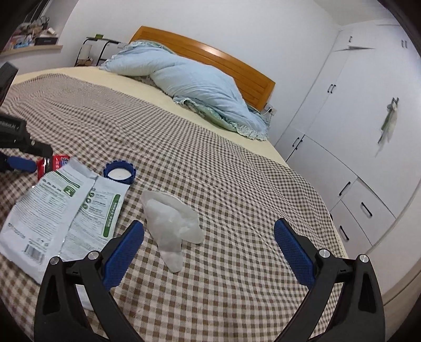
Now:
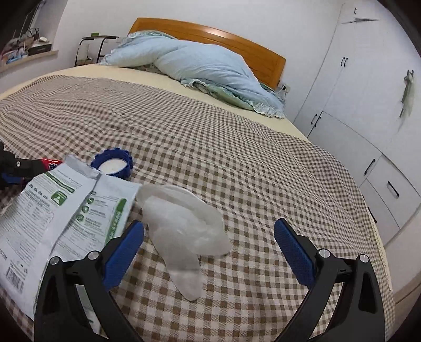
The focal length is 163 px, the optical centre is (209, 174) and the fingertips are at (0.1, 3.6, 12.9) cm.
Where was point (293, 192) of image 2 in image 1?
[259, 207]
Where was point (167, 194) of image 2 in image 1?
[161, 198]
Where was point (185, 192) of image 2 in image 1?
[174, 198]
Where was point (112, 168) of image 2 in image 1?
[119, 176]
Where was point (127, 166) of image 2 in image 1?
[132, 176]
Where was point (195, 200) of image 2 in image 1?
[181, 204]
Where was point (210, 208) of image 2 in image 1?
[190, 210]
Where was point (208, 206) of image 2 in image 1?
[189, 209]
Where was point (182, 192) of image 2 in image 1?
[171, 197]
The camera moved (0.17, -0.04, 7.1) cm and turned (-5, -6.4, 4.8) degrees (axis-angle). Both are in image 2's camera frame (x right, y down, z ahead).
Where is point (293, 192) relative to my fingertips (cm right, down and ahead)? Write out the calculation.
In image 1: (259, 207)
Lens distortion: too large to triangulate
Depth ≈ 27.1 cm
Right of the camera ≈ 15.7 cm
Down from the camera ≈ 3.4 cm
From the fingertips = (right, down, depth) - fingertips = (15.7, 3.4, 27.1) - (0.1, 3.6, 12.9) = (15.6, -0.2, 14.2) cm
Between the fingers? no
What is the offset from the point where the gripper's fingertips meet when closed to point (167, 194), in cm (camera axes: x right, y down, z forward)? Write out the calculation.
In image 1: (161, 198)
Lens distortion: small
Corrected for the turn = (161, 198) rotated by (5, 6.4, -4.8) degrees = (182, 186)
Parallax in x = 182 - 167 = 15 px
Pixels from centre = 182 - 209 = -27 px
Depth = (focal length · move right - pixels from centre · move ahead) / parallax = (163 · 0.17 - (-27) · 7.1) / 15 = (27.71 - (-191.7)) / 15 = 219.41 / 15 = 14.6 cm
Right of the camera = (x - centre x) · depth / focal length = (167 - 209) · 14.6 / 163 = -3.8 cm
Down from the camera = (y - centre y) · depth / focal length = (194 - 174) · 14.6 / 163 = 1.8 cm
From the fingertips = (right, down, depth) - fingertips = (-3.8, 1.8, 14.6) - (0.1, 3.6, 12.9) = (-3.9, -1.8, 1.7) cm
Between the fingers? no
